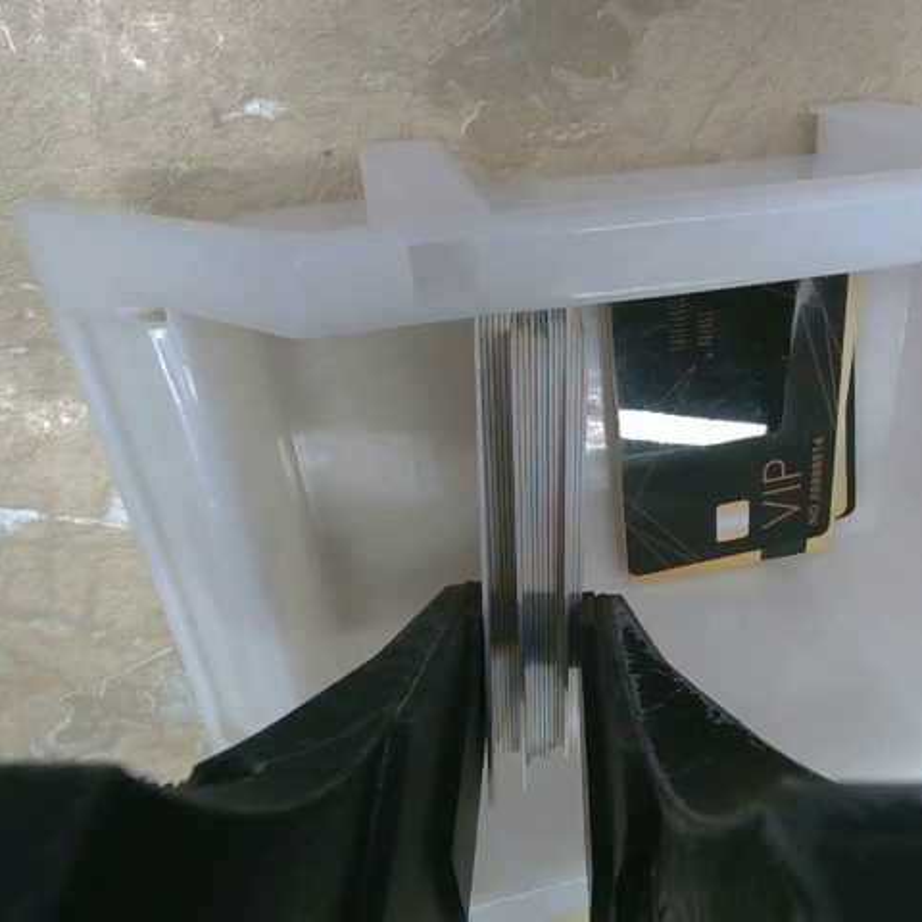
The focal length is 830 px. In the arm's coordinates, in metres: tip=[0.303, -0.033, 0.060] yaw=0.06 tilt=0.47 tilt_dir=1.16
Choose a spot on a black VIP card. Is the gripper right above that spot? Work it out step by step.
Black VIP card: at (732, 360)
Spot straight below the gripper: (535, 603)
Error right in the picture ≈ 0.049 m
Error up in the picture ≈ 0.032 m
Picture right, in the arm's axes = (cos(yaw), sin(yaw)) = (cos(0.06), sin(0.06)) = (0.998, 0.060)
Picture up, in the arm's axes = (-sin(yaw), cos(yaw)) = (-0.060, 0.998)
Move = error right × picture right + error up × picture up = 0.049 × (0.998, 0.060) + 0.032 × (-0.060, 0.998) = (0.047, 0.035) m
Target = tip + move = (0.303, -0.033) + (0.047, 0.035) = (0.350, 0.002) m
Distance to move = √(0.047² + 0.035²) = 0.059 m
Lined up (within 0.02 m)? 0.059 ≥ 0.02, so no
